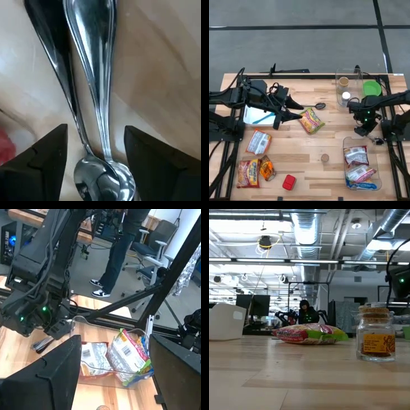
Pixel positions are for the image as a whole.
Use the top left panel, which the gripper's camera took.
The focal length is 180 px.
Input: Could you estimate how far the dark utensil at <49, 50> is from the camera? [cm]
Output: 9 cm
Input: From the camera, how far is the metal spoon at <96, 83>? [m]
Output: 0.09 m
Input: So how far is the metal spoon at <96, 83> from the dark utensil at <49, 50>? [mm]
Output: 28 mm
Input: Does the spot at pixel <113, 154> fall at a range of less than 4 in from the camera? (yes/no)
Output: no
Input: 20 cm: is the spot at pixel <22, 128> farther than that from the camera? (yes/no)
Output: no
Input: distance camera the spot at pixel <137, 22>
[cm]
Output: 8 cm
